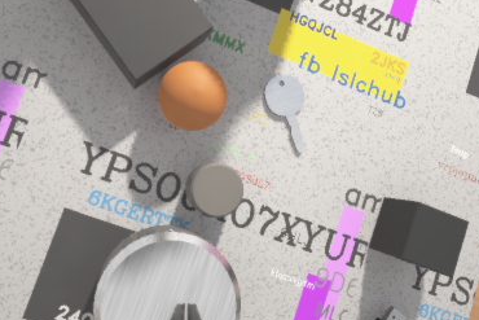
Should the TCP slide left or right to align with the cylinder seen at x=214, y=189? I'm going with right.
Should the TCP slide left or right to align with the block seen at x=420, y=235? I'm going with right.
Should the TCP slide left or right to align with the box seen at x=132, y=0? I'm going with left.
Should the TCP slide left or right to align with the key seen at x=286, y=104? I'm going with right.
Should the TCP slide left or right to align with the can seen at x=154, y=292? I'm going with left.
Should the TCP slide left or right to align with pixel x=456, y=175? I'm going with right.
